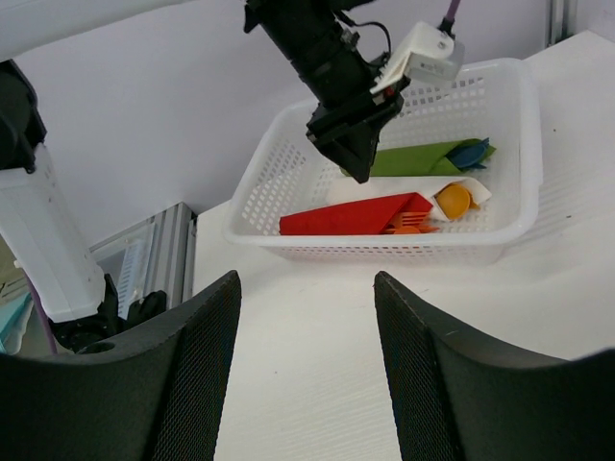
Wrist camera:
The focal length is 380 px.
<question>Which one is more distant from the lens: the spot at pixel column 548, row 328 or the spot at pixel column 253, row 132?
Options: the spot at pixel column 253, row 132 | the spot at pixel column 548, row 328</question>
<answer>the spot at pixel column 253, row 132</answer>
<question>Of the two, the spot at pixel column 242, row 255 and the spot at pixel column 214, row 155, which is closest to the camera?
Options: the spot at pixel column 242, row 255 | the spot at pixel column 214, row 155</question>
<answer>the spot at pixel column 242, row 255</answer>
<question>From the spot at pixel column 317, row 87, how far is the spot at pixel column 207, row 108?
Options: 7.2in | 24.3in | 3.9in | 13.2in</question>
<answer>13.2in</answer>
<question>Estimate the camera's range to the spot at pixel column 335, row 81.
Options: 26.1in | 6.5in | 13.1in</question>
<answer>13.1in</answer>
